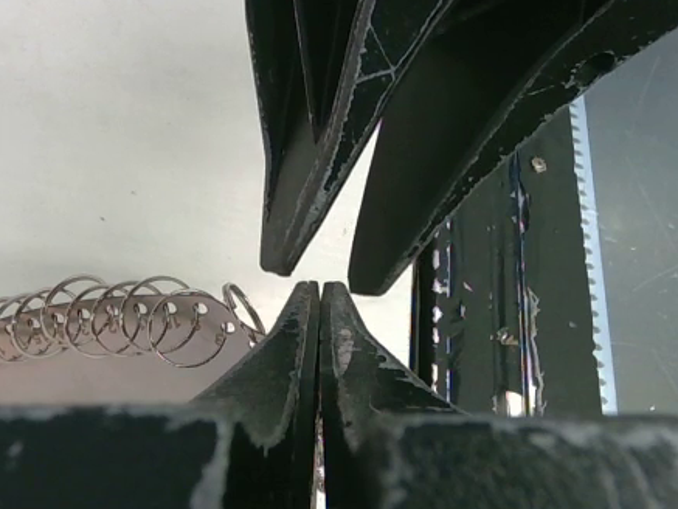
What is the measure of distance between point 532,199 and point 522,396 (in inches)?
5.11

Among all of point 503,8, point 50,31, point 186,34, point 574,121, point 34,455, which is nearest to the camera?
point 34,455

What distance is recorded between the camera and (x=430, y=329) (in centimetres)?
34.5

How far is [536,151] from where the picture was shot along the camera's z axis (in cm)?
41.7

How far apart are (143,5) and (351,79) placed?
0.273 m

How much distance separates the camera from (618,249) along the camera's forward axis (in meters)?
0.419

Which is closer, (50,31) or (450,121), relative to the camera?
(450,121)

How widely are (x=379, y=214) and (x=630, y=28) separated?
0.072 m

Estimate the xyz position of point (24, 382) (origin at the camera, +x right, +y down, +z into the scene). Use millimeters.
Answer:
(-132, 54, 254)

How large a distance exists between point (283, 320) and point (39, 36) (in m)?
0.275

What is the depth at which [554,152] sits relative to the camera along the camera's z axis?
0.424 metres

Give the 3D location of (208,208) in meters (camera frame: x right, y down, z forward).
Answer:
(-0.068, -0.024, 0.316)

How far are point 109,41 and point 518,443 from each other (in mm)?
346

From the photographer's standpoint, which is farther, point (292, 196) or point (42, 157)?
point (42, 157)

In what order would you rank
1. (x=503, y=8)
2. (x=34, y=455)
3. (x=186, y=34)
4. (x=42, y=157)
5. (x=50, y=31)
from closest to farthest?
(x=34, y=455)
(x=503, y=8)
(x=42, y=157)
(x=50, y=31)
(x=186, y=34)

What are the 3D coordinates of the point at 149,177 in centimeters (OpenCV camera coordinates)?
(-9.8, -4.0, 30.9)

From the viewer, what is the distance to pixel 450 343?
34.6 centimetres

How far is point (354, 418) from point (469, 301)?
299 millimetres

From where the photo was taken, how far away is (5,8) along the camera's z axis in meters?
0.307

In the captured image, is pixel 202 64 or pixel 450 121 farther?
pixel 202 64

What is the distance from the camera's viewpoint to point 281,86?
153 millimetres

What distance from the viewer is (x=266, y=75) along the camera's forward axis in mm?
152

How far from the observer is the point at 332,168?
12.9 centimetres
